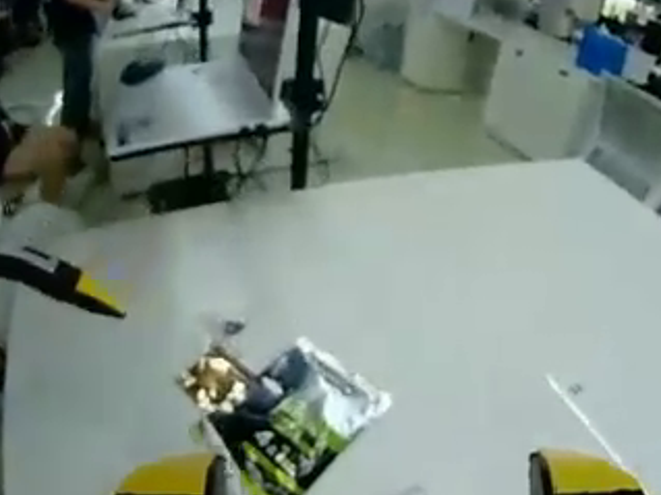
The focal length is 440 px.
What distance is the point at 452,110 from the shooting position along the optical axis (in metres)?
3.27

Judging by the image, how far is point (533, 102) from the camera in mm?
2417

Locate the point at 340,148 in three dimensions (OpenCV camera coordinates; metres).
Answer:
(0.054, -0.588, 2.556)

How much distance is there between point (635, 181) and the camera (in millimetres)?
1541

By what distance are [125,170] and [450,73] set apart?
267.8 cm

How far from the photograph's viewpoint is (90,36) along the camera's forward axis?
1933 millimetres

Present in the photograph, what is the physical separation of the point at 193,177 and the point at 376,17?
2.98 meters

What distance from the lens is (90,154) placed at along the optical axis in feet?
7.08

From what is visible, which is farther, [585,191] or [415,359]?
[585,191]

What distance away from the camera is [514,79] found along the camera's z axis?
251.7 cm

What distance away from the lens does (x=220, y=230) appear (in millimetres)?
614

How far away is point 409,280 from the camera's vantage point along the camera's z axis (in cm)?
55.7

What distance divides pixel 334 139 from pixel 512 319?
227.3 centimetres

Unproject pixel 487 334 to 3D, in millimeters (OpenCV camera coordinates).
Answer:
(184, 103, 487)

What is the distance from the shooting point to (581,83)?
6.673 feet

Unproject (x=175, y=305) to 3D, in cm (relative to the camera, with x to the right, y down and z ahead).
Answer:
(-18.4, 6.6, 49.3)

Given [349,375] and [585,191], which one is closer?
[349,375]

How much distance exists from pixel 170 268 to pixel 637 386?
60.8cm

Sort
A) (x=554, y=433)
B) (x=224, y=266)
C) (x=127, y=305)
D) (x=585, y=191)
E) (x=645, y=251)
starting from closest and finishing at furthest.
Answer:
(x=554, y=433)
(x=127, y=305)
(x=224, y=266)
(x=645, y=251)
(x=585, y=191)

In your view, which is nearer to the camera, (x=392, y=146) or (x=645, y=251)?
(x=645, y=251)

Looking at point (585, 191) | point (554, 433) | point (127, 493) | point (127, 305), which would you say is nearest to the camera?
point (127, 493)

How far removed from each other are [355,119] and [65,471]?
2.86 m

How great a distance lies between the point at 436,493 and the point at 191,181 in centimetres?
184.4
